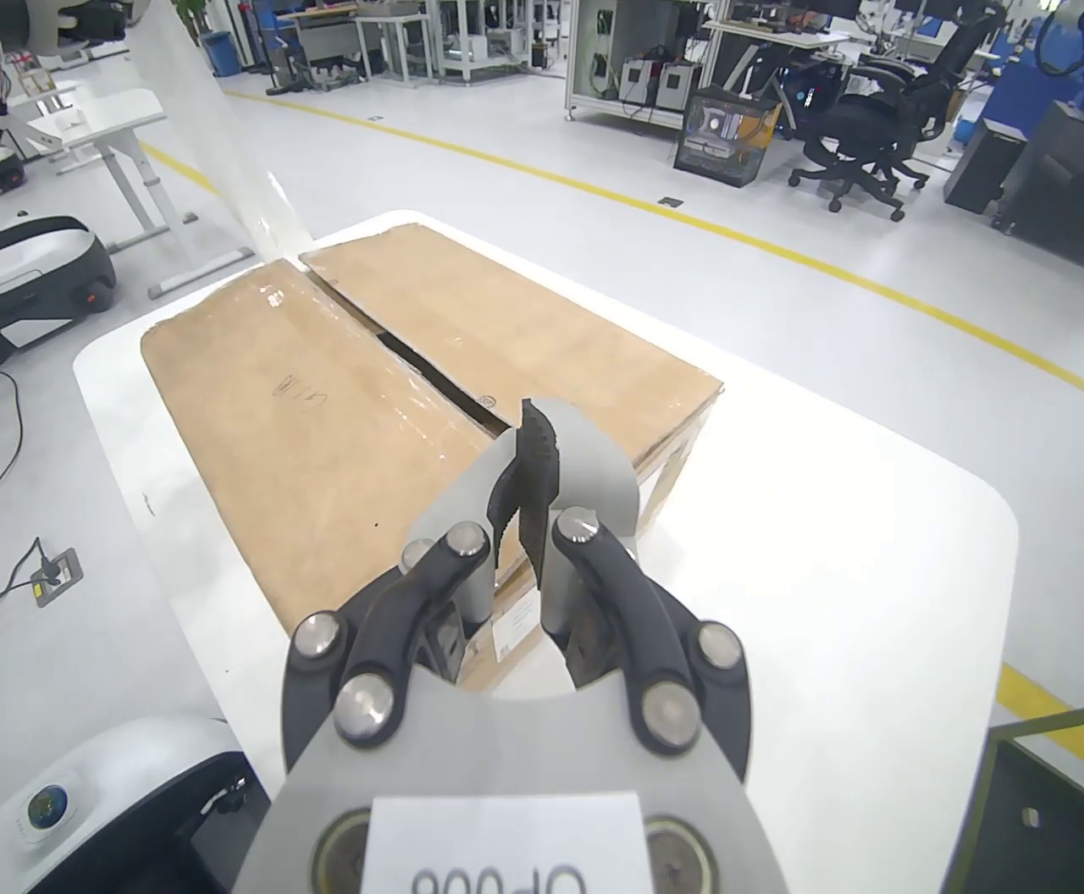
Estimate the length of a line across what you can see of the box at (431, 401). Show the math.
Actual size ≈ 25.4 cm
Edge pixels: (200, 471), (640, 339)
Size in the image = sqrt((640 - 200)^2 + (471 - 339)^2) = 459 px
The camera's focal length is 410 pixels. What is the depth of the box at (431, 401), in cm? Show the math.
Depth = focal length * actual size / size in the image = 410 * 25.4 / 459 = 22.7 cm
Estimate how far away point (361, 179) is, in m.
2.460
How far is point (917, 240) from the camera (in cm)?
197.7
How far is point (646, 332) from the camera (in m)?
0.518
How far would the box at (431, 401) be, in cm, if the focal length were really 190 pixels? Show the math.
Depth = focal length * actual size / size in the image = 190 * 25.4 / 459 = 10.5 cm
